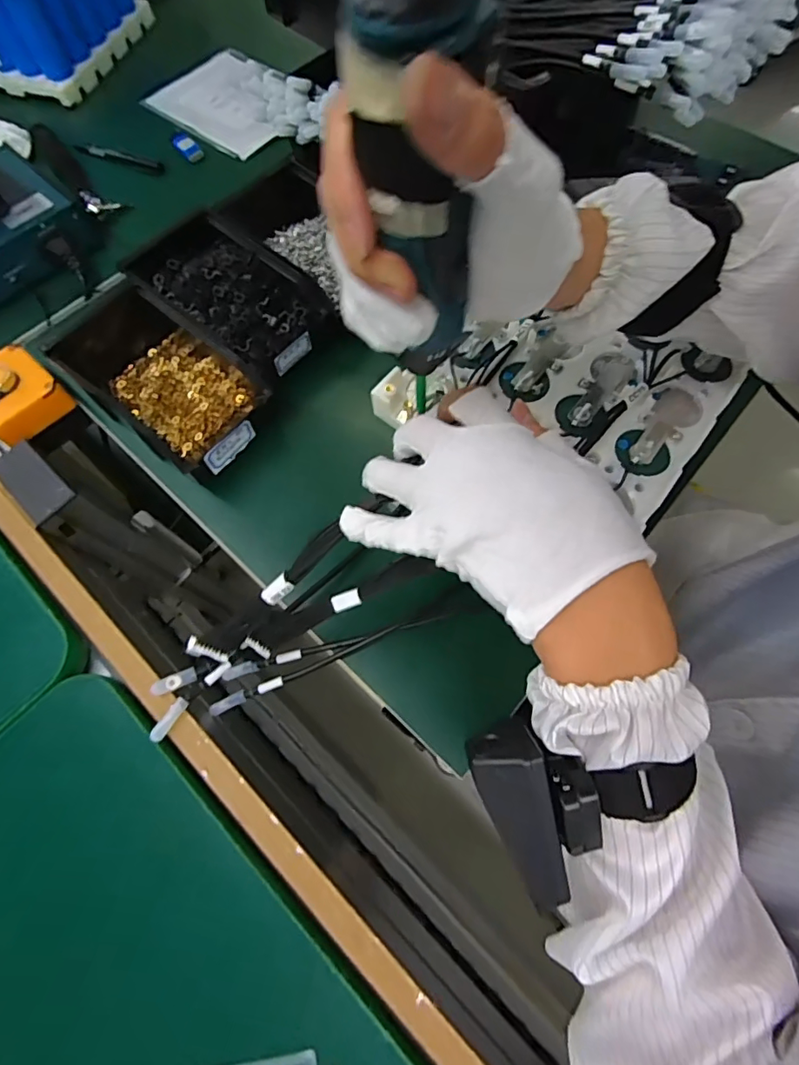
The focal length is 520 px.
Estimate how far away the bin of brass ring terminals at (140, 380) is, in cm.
47.3
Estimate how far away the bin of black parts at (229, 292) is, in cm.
49.7
